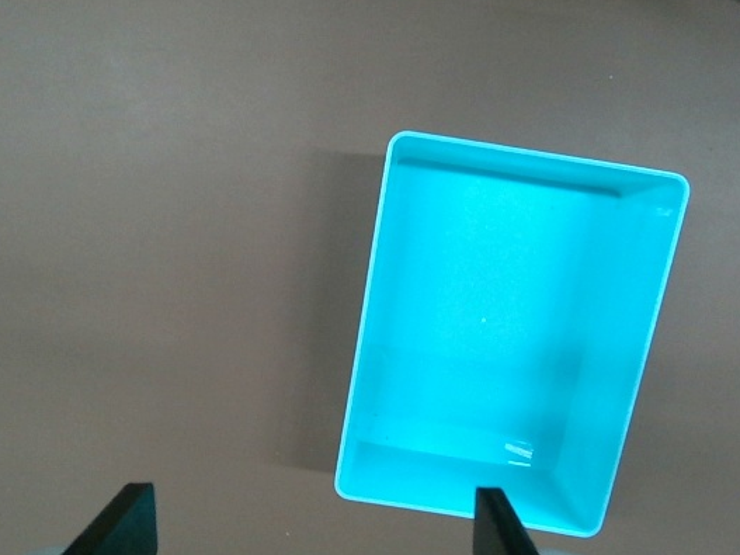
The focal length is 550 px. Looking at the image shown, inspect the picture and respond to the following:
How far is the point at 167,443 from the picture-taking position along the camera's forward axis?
58.0cm

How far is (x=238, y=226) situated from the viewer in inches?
21.59

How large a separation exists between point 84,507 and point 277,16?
0.565 meters

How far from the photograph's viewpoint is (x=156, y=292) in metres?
0.559

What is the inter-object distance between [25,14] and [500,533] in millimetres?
629

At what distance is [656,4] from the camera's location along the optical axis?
516 millimetres

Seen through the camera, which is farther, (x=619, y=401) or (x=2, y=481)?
(x=2, y=481)

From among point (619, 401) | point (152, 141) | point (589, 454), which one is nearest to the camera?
point (619, 401)

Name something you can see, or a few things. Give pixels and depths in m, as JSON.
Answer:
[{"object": "bin", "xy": [507, 333], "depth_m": 0.556}]

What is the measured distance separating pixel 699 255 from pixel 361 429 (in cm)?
38.4

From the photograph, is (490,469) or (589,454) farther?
(490,469)

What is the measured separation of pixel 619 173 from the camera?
453mm

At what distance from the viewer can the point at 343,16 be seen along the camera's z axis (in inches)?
20.55

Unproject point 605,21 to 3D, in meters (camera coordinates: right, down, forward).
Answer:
(0.219, -0.237, 0.519)

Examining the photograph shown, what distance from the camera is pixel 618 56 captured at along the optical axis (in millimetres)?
522

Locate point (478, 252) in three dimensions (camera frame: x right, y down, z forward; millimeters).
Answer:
(107, -25, 547)

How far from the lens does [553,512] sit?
1.638 ft

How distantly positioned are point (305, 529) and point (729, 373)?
0.477m
